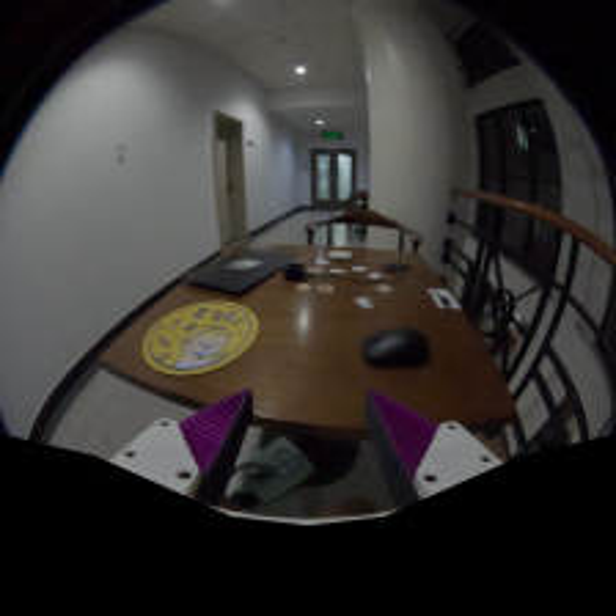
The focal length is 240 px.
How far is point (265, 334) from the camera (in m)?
0.40
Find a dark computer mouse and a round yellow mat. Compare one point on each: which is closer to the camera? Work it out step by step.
Dark computer mouse: pixel (397, 347), depth ≈ 32.3 cm
Round yellow mat: pixel (199, 336), depth ≈ 38.8 cm
Compare the depths: 32.3 < 38.8
Closer: dark computer mouse
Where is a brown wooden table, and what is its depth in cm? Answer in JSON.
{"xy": [303, 331], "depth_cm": 41.0}
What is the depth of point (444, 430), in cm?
9.2
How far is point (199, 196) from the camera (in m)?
2.42
